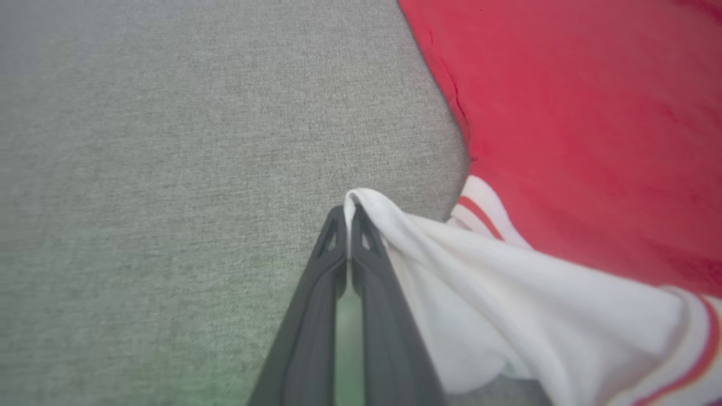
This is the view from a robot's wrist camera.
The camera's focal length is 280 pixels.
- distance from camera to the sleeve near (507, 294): 9.3 centimetres
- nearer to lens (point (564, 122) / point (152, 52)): Point (564, 122)
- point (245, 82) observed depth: 14.9 centimetres
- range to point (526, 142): 12.6 centimetres
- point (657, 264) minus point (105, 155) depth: -2.5 centimetres
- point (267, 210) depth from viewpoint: 11.2 centimetres
